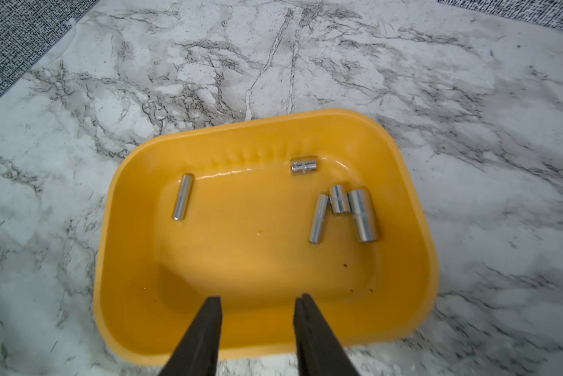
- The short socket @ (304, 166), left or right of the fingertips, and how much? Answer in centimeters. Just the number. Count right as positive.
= 4.6
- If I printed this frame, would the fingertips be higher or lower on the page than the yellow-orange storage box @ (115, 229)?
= lower
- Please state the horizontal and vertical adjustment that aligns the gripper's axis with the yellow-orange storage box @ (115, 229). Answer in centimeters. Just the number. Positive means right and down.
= -12.0, 3.3
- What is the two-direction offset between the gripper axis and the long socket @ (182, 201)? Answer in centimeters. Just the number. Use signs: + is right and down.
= -8.2, 4.1
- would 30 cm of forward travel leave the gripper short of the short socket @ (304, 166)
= nope
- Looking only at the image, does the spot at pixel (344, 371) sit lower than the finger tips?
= yep
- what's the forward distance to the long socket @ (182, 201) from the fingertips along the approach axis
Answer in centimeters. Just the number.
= 14.5
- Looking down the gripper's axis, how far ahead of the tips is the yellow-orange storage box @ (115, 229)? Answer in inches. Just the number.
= 3.6
